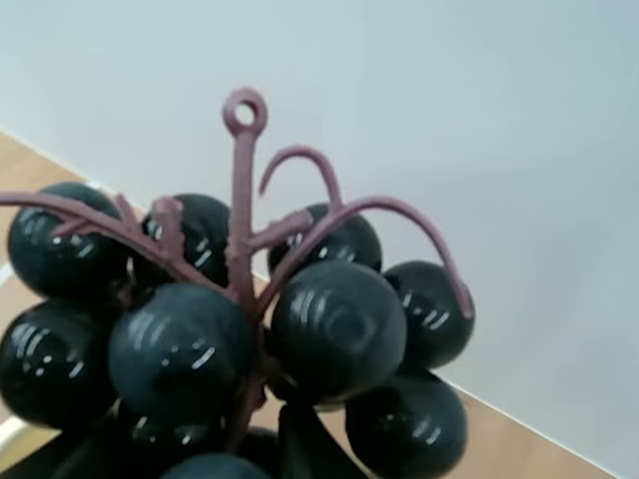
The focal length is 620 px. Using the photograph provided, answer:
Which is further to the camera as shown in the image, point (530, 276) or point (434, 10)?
point (530, 276)

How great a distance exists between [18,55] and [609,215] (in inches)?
14.90

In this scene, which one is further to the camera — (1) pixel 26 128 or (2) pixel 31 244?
(1) pixel 26 128

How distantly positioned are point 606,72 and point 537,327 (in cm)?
15.5

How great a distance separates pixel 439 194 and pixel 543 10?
10.3 centimetres

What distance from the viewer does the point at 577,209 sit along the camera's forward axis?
0.256 meters

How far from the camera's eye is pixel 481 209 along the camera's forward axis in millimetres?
285

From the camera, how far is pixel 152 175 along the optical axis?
43.8cm

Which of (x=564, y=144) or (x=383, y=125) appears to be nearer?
(x=564, y=144)

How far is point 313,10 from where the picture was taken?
25.3 cm

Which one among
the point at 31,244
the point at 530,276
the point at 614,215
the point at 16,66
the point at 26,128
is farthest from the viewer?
the point at 26,128

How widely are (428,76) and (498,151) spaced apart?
0.042 m

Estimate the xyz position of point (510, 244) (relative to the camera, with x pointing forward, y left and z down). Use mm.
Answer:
(292, -87, 2)

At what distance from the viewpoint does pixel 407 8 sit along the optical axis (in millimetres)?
230

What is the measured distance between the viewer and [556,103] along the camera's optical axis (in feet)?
0.741

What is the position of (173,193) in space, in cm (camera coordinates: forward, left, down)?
(44.0, 10.4, -3.3)

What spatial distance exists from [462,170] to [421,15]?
7.2 centimetres

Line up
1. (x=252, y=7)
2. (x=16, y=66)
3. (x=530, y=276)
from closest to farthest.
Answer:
1. (x=252, y=7)
2. (x=530, y=276)
3. (x=16, y=66)

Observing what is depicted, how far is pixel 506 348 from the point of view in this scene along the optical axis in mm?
354

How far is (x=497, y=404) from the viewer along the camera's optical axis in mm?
408

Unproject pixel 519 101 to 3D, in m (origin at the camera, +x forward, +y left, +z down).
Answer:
(0.234, -0.073, -0.050)

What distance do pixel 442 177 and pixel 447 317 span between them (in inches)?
6.87

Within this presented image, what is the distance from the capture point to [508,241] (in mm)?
290
